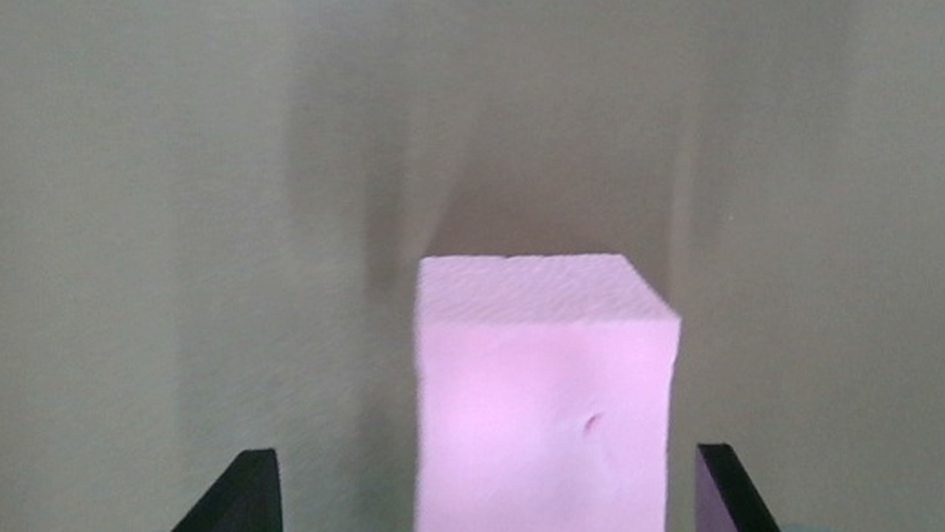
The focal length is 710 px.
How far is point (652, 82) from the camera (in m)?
0.210
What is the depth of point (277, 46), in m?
0.195
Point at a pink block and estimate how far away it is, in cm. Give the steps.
Position in the image: (543, 352)
Edge pixels: (418, 417), (666, 419)
Size in the image = √((666 - 418)² + (419 - 417)²) = 248 px
Actual size ≈ 5.6 cm
Distance = focal length × actual size / size in the image = 710 × 5.6 / 248 = 16.0 cm
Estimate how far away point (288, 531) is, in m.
0.215
